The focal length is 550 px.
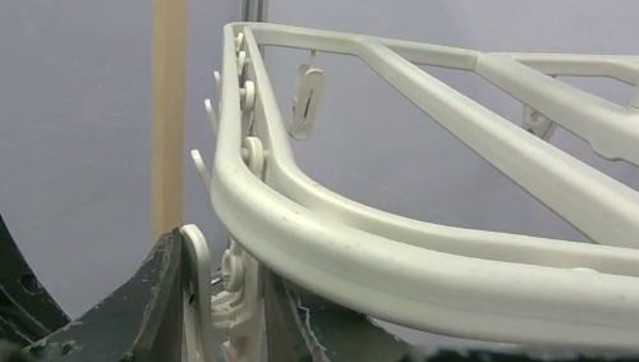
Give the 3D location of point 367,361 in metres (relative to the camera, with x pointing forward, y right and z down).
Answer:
(0.071, 0.006, 0.023)

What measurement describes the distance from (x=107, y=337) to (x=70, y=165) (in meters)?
0.76

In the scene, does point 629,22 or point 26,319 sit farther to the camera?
point 629,22

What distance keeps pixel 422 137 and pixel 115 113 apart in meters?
0.43

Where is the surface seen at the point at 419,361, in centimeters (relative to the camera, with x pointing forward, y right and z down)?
(4.0, 0.7, 1.2)

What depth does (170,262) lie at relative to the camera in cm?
11.4

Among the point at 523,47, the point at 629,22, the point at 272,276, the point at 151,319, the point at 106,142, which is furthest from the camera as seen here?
the point at 106,142

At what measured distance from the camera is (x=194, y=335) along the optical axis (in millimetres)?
131

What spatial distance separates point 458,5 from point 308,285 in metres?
0.62

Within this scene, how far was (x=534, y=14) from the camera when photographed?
0.60 meters

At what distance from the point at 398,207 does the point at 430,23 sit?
0.24 m

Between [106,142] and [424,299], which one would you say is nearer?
[424,299]

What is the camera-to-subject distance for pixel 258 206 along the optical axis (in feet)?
0.34

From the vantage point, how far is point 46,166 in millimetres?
732

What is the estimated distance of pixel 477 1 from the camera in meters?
0.64

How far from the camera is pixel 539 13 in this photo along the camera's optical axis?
0.60 meters

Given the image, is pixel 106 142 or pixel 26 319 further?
pixel 106 142

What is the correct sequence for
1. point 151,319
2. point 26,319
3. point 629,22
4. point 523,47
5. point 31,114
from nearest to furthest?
point 151,319 < point 26,319 < point 629,22 < point 523,47 < point 31,114

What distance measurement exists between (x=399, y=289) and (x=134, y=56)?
76.3 centimetres

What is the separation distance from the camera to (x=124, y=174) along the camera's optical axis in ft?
2.71

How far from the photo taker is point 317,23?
0.80m

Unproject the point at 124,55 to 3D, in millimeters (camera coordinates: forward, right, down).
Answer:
(758, -279, -180)

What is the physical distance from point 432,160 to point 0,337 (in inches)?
23.42
